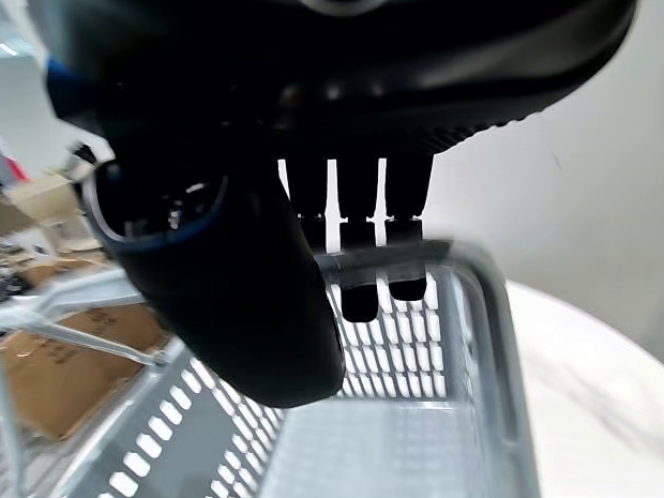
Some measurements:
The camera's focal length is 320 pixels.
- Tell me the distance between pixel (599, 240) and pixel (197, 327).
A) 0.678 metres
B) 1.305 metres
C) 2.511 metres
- A) 0.678 metres
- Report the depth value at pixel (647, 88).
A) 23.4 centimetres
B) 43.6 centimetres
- B) 43.6 centimetres
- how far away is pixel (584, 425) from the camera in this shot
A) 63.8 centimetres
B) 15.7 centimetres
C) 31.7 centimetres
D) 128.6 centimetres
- C) 31.7 centimetres
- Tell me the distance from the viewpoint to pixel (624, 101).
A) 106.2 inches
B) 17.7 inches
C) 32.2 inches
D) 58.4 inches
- B) 17.7 inches
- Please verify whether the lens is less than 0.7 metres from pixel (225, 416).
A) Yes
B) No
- A) Yes
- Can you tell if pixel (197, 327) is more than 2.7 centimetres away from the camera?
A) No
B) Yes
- B) Yes
